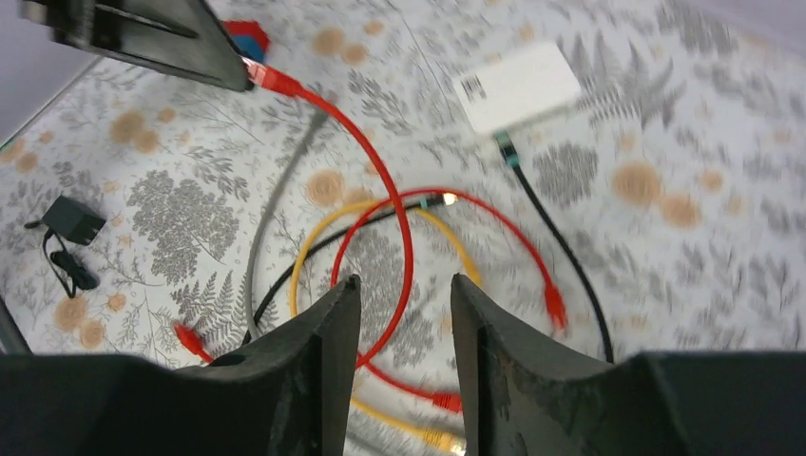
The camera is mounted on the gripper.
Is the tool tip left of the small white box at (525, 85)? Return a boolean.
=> true
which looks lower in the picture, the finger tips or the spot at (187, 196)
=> the finger tips
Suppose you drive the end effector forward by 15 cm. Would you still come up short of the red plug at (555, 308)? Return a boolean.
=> false
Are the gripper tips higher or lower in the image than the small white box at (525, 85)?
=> lower
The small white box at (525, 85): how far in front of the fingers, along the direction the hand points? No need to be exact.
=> approx. 27 cm
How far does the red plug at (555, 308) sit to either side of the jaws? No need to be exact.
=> right 12 cm
